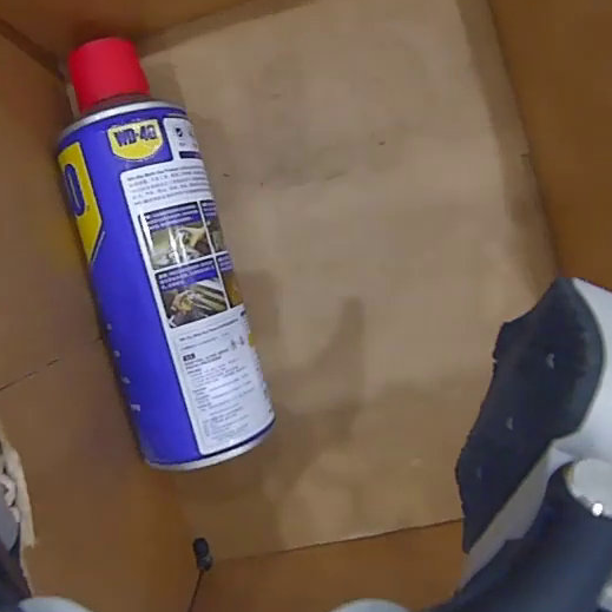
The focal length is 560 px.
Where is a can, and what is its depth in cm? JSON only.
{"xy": [169, 287], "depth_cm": 23.5}
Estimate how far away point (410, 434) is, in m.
0.290
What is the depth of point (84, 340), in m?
0.239
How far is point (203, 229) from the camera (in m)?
0.245
